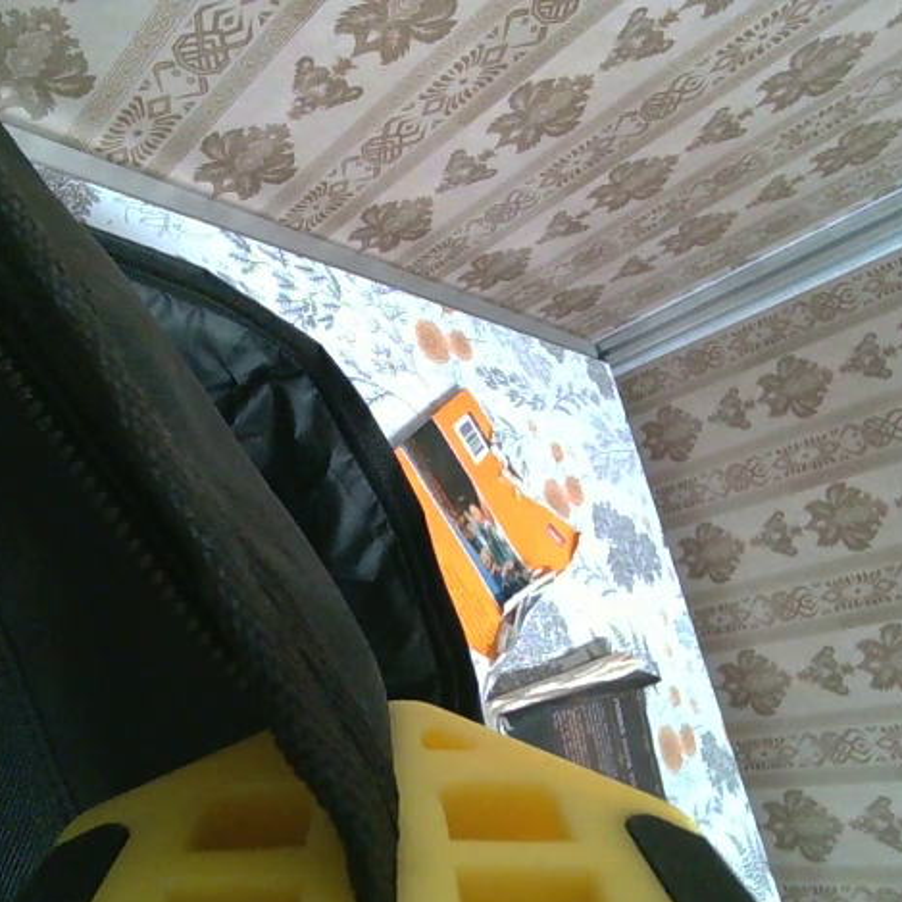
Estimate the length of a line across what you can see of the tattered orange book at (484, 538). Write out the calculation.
Actual span ≈ 14.6 cm
Edge pixels: (407, 436), (529, 597)
Apparent span = √((529 − 407)² + (597 − 436)²) = 202 px
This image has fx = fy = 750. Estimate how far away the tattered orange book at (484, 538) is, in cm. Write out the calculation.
Distance = focal length × actual span / apparent span = 750 × 14.6 / 202 = 54.2 cm
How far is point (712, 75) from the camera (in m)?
0.491
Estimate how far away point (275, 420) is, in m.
0.317
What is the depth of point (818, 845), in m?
0.731
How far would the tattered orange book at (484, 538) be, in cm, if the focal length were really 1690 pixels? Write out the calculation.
Distance = focal length × actual span / apparent span = 1690 × 14.6 / 202 = 122.1 cm
